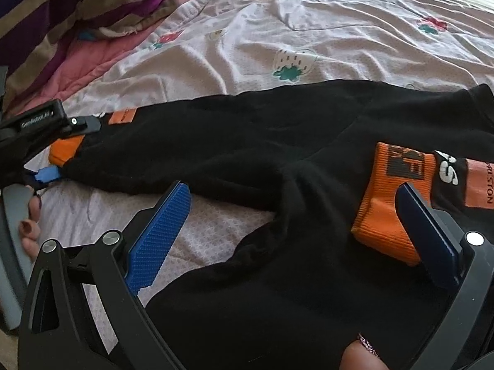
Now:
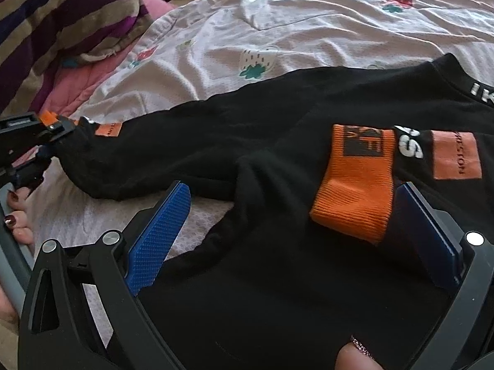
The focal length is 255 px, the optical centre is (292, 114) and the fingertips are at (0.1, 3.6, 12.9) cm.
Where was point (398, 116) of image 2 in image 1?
[436, 140]
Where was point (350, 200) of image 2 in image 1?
[393, 221]
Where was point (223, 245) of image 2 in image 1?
[261, 258]
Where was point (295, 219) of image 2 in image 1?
[336, 236]
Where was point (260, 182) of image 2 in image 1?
[303, 195]
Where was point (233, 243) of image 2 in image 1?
[272, 256]
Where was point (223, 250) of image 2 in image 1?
[261, 263]
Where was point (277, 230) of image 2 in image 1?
[318, 247]
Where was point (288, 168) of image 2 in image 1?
[329, 182]
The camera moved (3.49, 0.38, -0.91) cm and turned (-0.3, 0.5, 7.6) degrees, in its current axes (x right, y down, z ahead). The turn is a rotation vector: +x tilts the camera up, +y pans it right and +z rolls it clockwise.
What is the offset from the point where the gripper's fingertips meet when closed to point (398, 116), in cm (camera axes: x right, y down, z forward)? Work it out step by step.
In image 1: (436, 140)
Lens distortion: too large to triangulate
Depth by eye ≈ 21.0 cm
Right of the camera ≈ 9.3 cm
Down from the camera ≈ 0.2 cm
From the fingertips = (right, down, depth) - fingertips = (9.3, 0.2, 21.0) - (0.1, 3.6, 12.9) = (9.2, -3.4, 8.1) cm
Between the fingers? no
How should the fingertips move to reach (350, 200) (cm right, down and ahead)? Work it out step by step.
In image 1: (393, 221)
Lens distortion: too large to triangulate
Depth by eye ≈ 15.4 cm
Right of the camera ≈ 3.7 cm
Down from the camera ≈ 5.6 cm
From the fingertips = (right, down, depth) - fingertips = (3.7, 5.6, 15.4) - (0.1, 3.6, 12.9) = (3.6, 2.0, 2.5) cm
Between the fingers? no
